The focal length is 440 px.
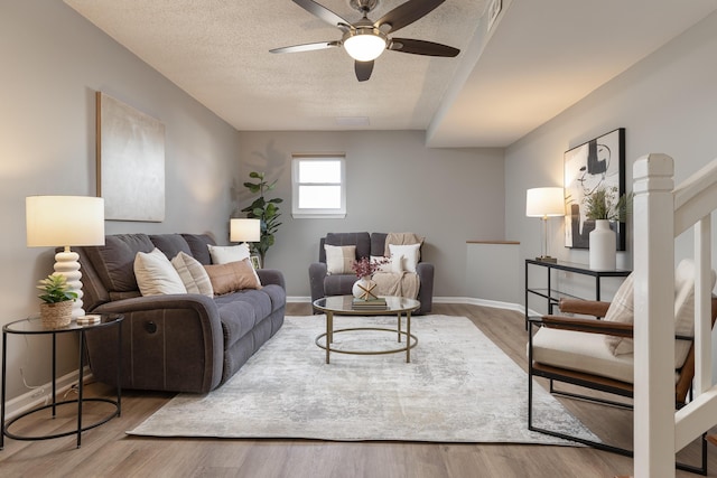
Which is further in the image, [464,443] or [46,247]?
[46,247]

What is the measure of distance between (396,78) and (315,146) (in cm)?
241

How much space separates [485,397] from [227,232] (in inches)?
170

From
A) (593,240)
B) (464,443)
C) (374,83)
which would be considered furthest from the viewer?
(374,83)

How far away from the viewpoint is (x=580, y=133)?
4102 millimetres

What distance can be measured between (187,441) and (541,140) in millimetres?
4656

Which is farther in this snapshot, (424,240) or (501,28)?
(424,240)

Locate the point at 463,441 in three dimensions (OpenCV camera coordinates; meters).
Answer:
(0.51, 0.99, 2.13)

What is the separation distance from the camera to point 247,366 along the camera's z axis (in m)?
3.27

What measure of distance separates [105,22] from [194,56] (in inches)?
28.3

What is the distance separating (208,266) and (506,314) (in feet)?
12.1

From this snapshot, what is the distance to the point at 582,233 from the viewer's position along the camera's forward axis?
13.4 feet

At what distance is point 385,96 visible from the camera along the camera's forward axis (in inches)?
189

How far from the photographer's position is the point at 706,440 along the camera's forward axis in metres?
1.81

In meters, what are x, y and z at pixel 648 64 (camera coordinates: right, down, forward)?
(2.04, -1.23, 3.07)

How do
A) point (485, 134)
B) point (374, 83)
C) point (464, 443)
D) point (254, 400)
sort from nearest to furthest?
point (464, 443) → point (254, 400) → point (374, 83) → point (485, 134)

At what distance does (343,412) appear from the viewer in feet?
8.04

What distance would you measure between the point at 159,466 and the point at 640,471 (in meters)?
1.82

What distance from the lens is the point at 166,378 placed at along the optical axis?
264 centimetres

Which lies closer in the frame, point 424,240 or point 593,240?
point 593,240

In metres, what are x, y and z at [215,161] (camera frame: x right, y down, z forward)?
(-1.80, -0.97, 5.50)

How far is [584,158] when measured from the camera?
13.1ft

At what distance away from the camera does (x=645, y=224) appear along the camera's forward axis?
103 centimetres
